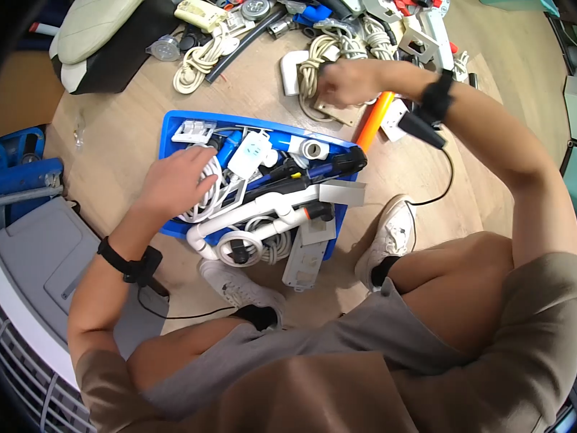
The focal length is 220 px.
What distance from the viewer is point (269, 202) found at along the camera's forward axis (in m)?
0.400

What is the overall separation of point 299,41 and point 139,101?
0.423m

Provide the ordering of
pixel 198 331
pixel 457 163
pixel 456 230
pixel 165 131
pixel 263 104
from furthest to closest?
pixel 456 230, pixel 457 163, pixel 263 104, pixel 165 131, pixel 198 331

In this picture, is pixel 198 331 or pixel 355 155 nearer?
pixel 198 331

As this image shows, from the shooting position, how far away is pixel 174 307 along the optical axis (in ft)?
2.214

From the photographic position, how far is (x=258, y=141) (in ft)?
1.325

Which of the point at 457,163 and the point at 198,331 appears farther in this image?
the point at 457,163

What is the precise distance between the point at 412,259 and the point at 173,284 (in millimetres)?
672

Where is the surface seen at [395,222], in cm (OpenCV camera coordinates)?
(28.4, 1.6, 53.9)

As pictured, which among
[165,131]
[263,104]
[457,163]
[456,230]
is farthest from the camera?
[456,230]

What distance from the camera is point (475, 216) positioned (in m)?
0.617

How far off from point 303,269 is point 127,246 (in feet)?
1.184

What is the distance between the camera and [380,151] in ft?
1.698

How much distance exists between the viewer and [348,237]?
617mm

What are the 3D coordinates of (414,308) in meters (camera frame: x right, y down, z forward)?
(0.157, 0.117, 0.230)

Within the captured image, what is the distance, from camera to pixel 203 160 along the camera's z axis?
1.061ft

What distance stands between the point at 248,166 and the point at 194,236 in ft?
0.590

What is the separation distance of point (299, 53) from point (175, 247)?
1.980 ft

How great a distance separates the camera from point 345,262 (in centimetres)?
64.4

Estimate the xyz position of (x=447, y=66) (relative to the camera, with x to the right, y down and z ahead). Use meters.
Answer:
(0.407, -0.398, 0.365)

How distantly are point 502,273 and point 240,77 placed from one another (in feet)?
1.879

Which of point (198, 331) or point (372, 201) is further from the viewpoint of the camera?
point (372, 201)

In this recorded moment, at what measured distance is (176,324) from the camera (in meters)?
0.573
